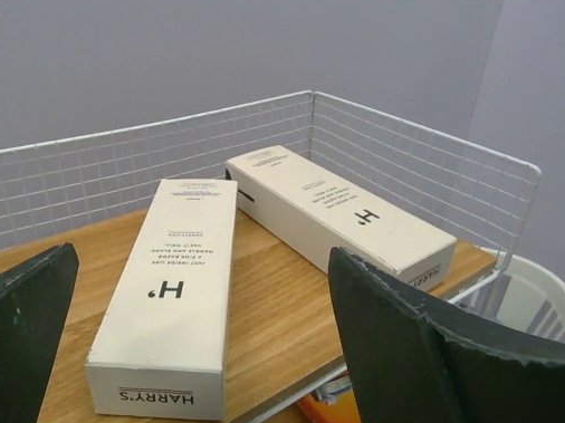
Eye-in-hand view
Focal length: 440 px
### Give the lateral move that would center the gripper on the white box seen at (159, 349). Roughly is fine. Reply in plain English.
19 mm to the left to line up with the white box seen at (159, 349).

